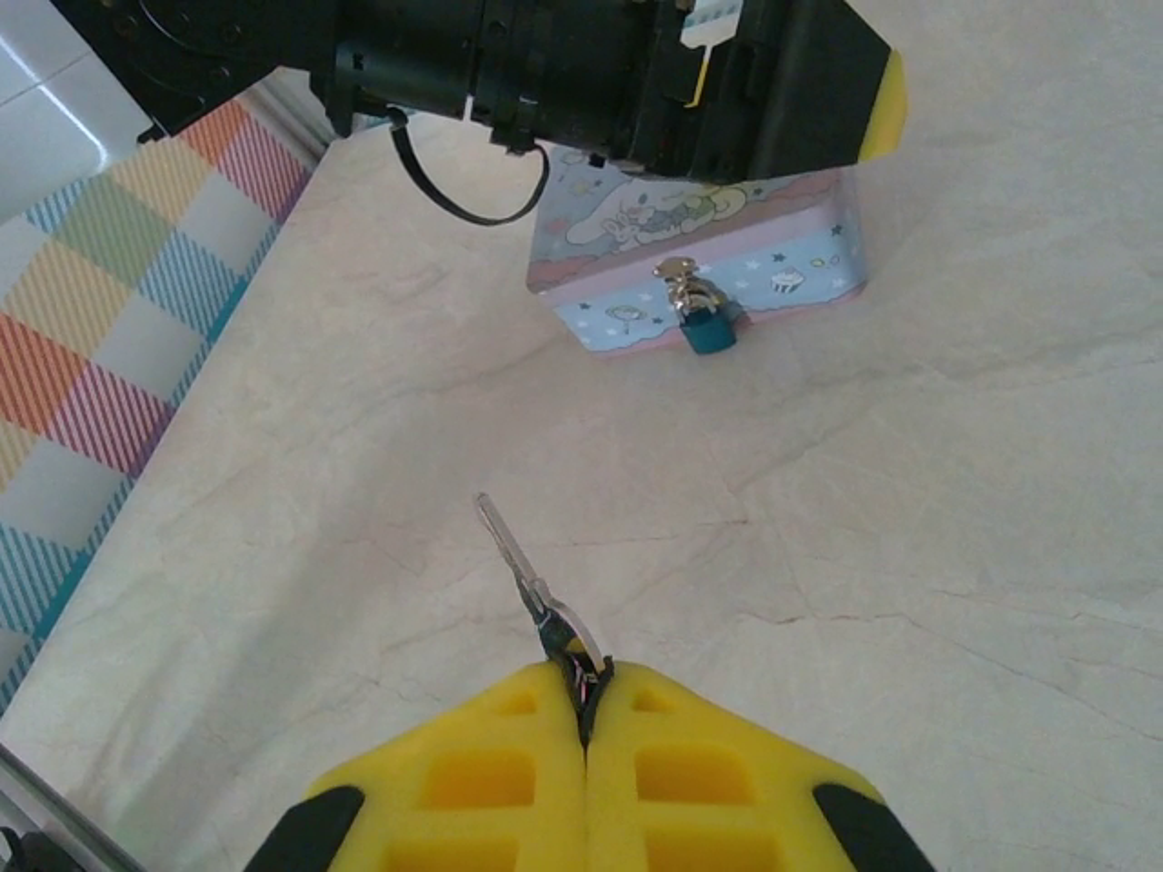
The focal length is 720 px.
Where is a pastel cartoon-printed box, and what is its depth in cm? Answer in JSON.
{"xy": [776, 244], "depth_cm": 35.0}
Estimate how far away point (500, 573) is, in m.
0.413
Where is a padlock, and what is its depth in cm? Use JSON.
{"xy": [704, 313], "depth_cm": 39.0}
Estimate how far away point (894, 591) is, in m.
0.301
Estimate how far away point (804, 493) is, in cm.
34.3
